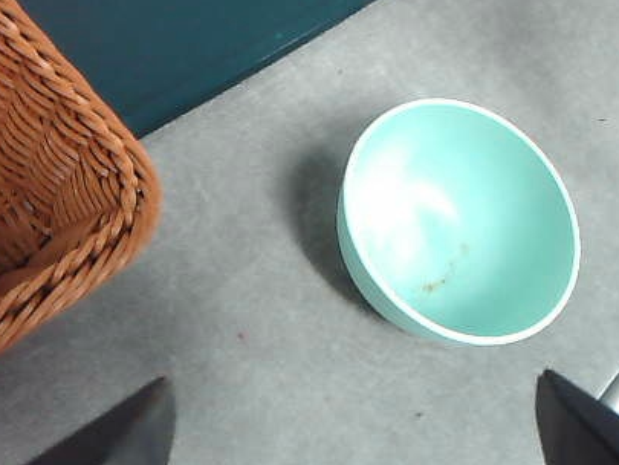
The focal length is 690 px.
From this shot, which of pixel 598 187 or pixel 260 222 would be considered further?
pixel 598 187

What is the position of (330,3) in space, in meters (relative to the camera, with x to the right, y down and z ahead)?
(0.012, -0.132, 0.401)

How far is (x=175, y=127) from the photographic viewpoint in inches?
13.62

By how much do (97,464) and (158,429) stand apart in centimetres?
2.0

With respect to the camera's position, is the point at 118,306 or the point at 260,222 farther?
the point at 260,222

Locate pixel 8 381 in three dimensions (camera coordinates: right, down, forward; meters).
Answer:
(-0.118, 0.059, 0.284)

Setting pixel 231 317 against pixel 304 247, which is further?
pixel 304 247

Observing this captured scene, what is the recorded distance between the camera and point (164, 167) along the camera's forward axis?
13.26 inches

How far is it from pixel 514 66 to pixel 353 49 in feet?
0.365

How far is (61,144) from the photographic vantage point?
0.277 metres

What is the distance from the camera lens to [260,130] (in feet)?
1.183

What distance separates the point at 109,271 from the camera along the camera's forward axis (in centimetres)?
24.9

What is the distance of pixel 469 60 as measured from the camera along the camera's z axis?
0.425 meters

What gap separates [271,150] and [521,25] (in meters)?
0.208

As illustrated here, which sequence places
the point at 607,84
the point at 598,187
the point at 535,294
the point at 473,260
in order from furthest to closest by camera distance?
1. the point at 607,84
2. the point at 598,187
3. the point at 473,260
4. the point at 535,294

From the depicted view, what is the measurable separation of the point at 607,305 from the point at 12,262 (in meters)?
0.307

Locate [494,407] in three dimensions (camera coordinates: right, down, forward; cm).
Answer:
(9.3, 8.8, 34.4)

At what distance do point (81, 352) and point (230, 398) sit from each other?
0.211 ft

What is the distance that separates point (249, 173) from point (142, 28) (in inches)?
3.61

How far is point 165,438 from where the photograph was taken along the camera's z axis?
12.0 centimetres

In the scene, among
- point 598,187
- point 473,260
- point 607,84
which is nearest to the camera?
point 473,260

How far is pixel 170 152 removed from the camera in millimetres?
341

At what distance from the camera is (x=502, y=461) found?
33.4 cm
